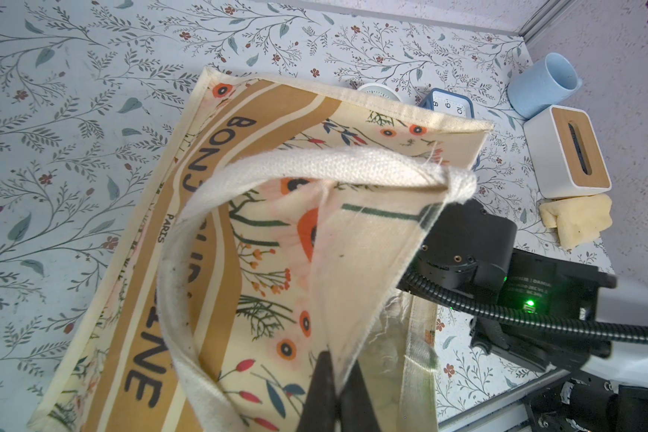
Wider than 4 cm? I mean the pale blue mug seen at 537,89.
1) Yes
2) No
1
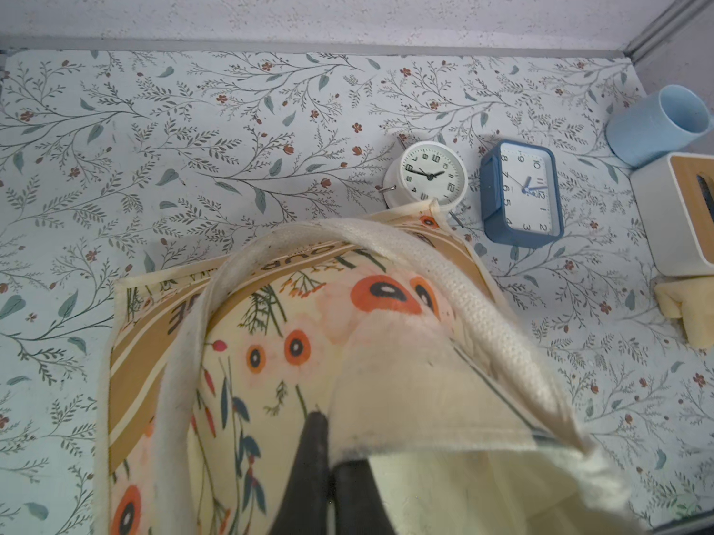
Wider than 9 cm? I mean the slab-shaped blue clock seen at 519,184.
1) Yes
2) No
1
